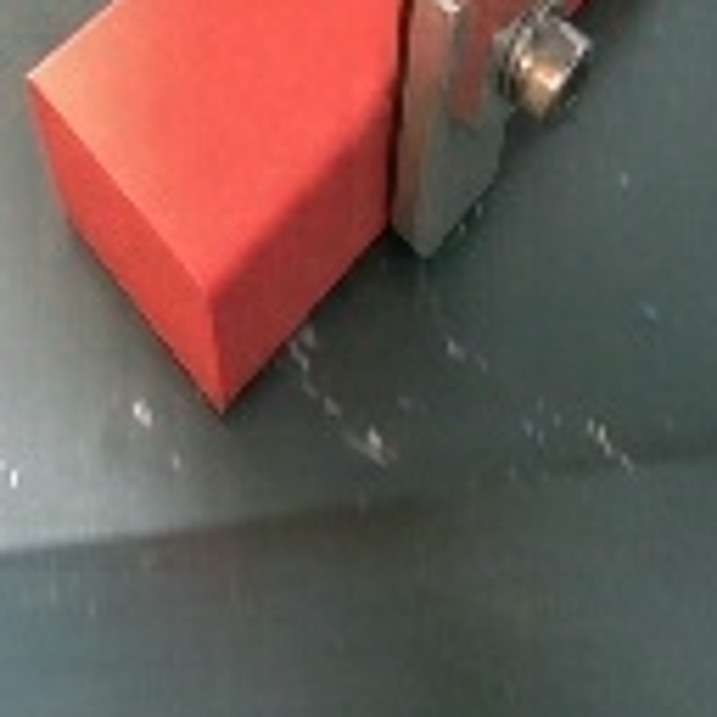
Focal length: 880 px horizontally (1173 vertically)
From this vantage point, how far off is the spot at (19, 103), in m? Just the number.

0.147

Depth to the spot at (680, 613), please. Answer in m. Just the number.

0.095

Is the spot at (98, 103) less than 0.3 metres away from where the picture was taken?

yes

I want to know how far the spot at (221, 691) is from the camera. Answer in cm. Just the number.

8.8

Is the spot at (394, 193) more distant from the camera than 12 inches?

no

